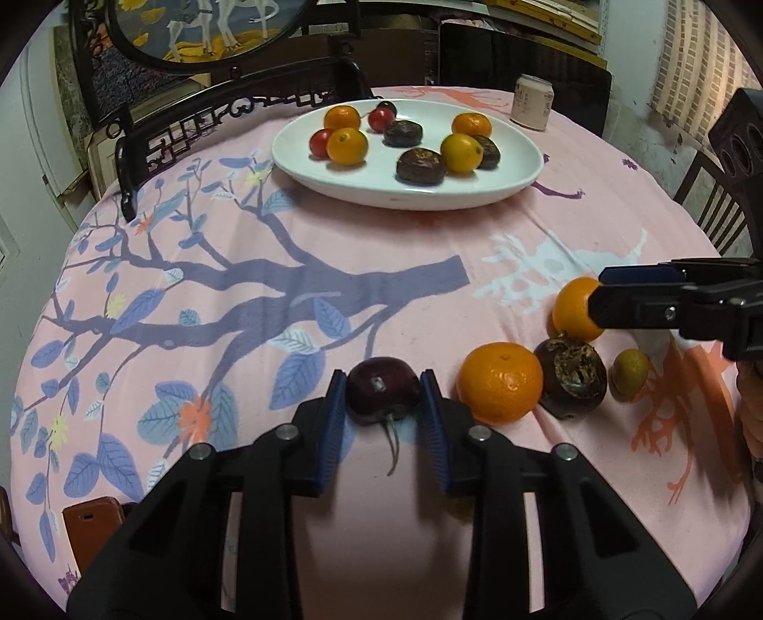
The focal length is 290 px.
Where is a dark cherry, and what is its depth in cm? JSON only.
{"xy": [382, 386], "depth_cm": 10.5}
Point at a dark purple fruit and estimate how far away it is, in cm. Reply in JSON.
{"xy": [573, 366], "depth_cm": 11.1}
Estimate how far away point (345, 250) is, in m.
0.183
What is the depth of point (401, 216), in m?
0.205
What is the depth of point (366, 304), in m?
0.159
